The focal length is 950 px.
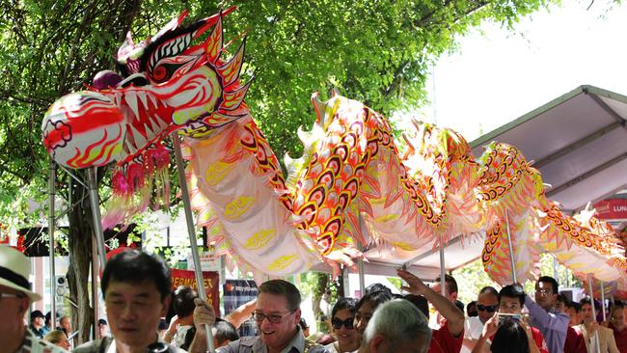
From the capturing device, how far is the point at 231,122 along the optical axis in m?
5.34

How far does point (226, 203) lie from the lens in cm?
562

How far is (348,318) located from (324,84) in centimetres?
592

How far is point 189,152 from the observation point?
5.40m

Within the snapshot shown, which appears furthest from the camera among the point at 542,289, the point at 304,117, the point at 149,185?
the point at 304,117

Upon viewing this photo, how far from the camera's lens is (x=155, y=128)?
15.0 feet

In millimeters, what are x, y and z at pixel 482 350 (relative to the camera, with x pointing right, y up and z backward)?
(1007, -1035, -5656)

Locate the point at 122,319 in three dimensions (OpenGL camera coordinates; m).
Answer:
(-0.55, -0.42, -2.76)

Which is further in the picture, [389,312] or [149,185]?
[149,185]

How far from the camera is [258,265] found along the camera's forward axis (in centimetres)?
601

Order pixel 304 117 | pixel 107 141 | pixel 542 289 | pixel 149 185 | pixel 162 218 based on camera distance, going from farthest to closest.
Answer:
1. pixel 162 218
2. pixel 304 117
3. pixel 542 289
4. pixel 149 185
5. pixel 107 141

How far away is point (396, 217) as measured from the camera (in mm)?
7062

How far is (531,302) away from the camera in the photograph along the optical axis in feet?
26.3

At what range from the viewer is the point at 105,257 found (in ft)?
12.7

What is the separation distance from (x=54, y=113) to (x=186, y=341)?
2.08 m

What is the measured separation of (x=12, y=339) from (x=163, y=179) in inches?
91.5

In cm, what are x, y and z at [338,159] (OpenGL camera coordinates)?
(16, 11, -621)

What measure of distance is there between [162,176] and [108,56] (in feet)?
12.7

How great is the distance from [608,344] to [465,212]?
247 centimetres

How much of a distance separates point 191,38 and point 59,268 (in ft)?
59.8

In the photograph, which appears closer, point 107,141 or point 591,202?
point 107,141

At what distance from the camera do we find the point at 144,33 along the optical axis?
10.0 metres

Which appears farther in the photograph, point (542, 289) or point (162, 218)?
point (162, 218)
